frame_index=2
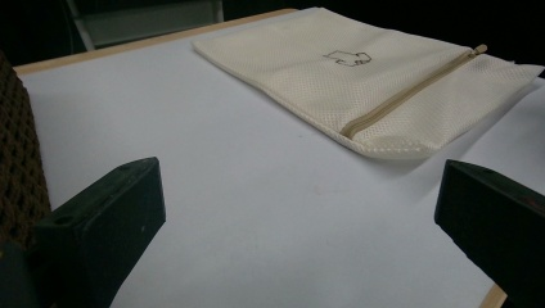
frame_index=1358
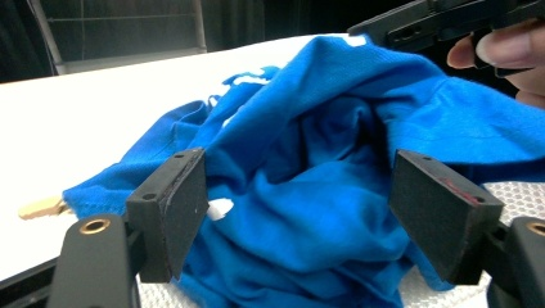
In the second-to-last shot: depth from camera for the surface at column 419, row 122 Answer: ~28.6 centimetres
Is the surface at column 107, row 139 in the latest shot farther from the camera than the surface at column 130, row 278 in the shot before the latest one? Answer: Yes
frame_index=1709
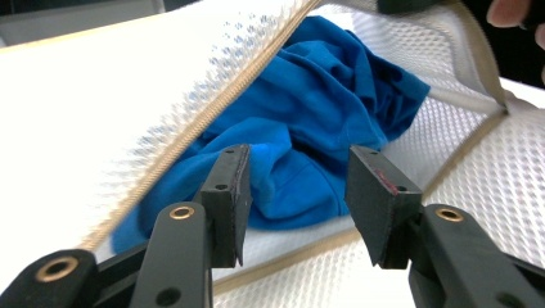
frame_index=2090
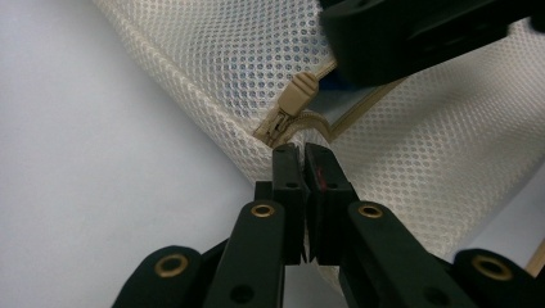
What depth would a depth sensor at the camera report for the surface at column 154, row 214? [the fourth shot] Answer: ~12.7 centimetres
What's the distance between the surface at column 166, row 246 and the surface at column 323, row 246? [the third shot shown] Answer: ~12.4 centimetres
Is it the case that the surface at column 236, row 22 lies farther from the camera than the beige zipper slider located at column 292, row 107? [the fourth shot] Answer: Yes
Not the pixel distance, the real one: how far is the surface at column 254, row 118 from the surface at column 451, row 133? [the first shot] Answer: ~19.7 centimetres
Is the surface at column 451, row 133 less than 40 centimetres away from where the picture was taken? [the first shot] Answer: Yes
